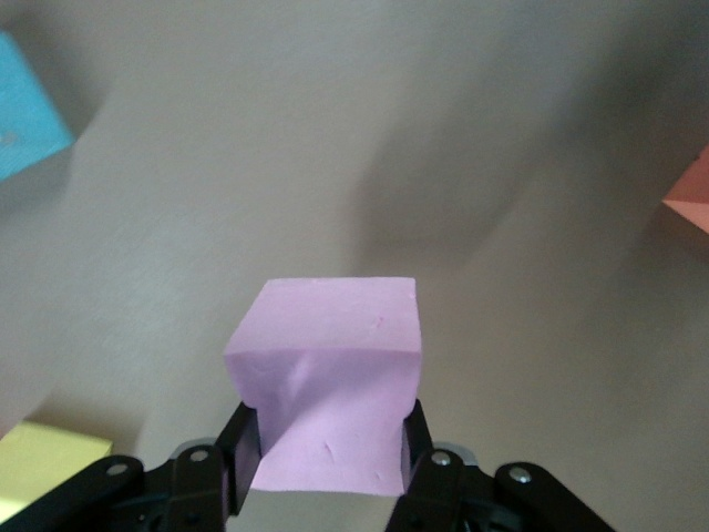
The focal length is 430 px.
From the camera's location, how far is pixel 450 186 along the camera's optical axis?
0.266m

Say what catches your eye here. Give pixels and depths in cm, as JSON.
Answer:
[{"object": "small matte pink foam cube", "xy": [332, 376], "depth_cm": 13.4}]

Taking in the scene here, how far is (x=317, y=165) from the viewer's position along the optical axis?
25.9 centimetres

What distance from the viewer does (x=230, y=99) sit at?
246 millimetres

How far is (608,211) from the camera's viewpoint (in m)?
0.275

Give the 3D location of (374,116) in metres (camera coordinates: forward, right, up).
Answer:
(0.252, 0.010, 0.091)

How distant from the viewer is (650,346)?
306 mm

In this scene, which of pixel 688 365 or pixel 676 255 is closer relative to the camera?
pixel 676 255

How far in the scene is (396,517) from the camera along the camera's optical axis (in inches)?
3.36

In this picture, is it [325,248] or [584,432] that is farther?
[584,432]

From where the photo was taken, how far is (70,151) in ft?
0.818

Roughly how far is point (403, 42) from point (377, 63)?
0.019 metres

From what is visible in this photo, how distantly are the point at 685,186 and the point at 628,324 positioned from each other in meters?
0.098

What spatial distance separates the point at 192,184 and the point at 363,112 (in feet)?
0.366

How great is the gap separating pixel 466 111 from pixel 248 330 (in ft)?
0.617

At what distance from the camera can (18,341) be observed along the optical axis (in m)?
0.281

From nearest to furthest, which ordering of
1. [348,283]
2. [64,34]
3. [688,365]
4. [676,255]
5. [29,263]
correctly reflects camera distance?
[348,283] < [64,34] < [29,263] < [676,255] < [688,365]

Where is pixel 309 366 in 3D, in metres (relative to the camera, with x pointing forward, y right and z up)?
(0.133, -0.015, -0.030)
